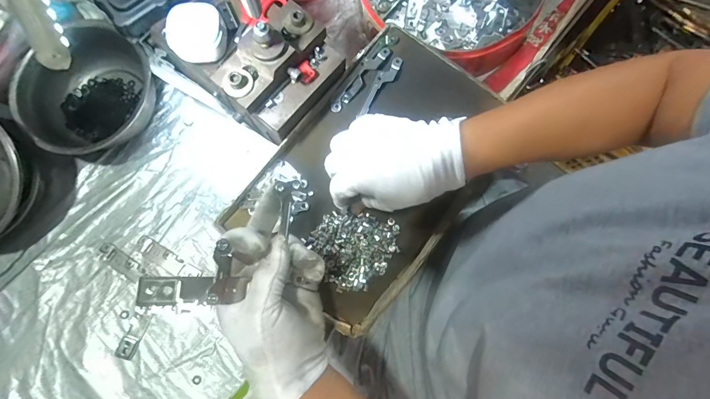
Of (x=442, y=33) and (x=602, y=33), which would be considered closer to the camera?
(x=442, y=33)

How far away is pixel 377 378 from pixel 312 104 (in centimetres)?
36.8

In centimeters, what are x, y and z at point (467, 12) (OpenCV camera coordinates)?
(16.1, -26.7, 49.4)

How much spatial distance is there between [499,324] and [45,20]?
0.589 metres

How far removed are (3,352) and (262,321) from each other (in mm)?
391

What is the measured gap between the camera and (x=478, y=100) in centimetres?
39.2

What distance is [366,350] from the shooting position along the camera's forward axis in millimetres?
488

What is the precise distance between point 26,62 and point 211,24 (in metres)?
0.276

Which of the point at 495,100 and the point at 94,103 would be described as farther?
the point at 94,103

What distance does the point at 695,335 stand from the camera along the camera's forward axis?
168 mm

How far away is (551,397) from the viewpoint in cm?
19.6

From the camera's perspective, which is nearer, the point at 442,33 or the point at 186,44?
the point at 186,44

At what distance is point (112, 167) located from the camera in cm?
44.6

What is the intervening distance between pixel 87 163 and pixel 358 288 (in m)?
0.386

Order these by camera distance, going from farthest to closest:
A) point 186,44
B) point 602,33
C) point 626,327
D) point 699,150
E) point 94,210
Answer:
point 602,33
point 94,210
point 186,44
point 699,150
point 626,327

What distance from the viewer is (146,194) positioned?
17.38 inches

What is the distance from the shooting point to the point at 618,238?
0.222m

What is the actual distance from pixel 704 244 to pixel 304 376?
0.863ft

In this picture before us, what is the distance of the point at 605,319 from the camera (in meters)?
0.200

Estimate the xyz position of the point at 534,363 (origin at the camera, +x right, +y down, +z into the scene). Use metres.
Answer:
(0.110, 0.100, 0.212)

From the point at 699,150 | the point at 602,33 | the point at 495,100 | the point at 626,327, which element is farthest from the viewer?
the point at 602,33

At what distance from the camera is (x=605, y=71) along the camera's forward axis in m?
0.316

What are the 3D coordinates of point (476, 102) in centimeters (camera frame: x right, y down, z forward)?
(13.8, -11.0, 39.3)
